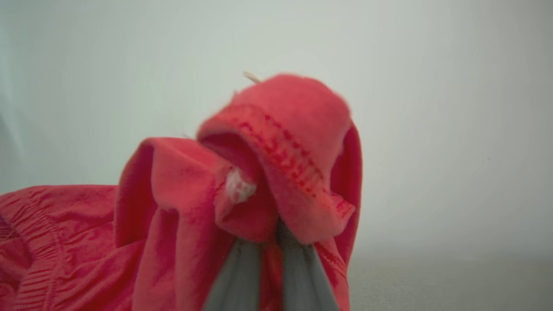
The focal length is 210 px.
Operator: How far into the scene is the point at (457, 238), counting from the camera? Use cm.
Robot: 65.5
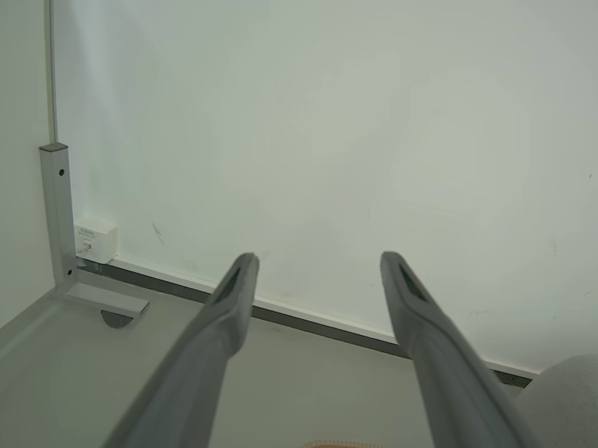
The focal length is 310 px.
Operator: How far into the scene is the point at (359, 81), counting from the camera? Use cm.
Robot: 57.3
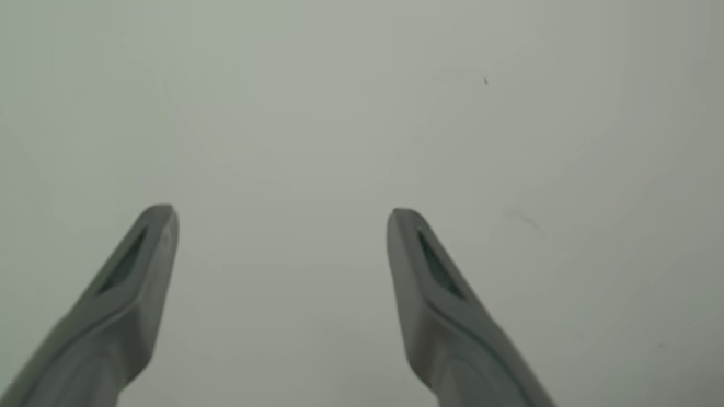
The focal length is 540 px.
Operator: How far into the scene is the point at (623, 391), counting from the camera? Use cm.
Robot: 69.2
